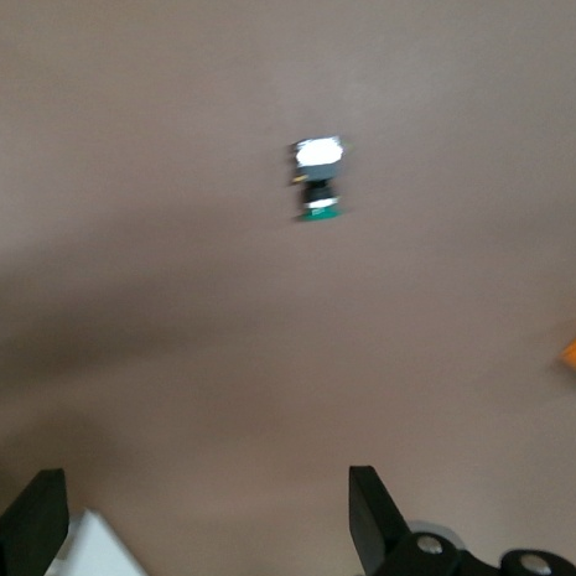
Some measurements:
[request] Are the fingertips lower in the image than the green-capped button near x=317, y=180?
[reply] Yes
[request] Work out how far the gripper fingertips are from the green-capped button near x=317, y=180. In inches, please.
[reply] Around 14.4 in
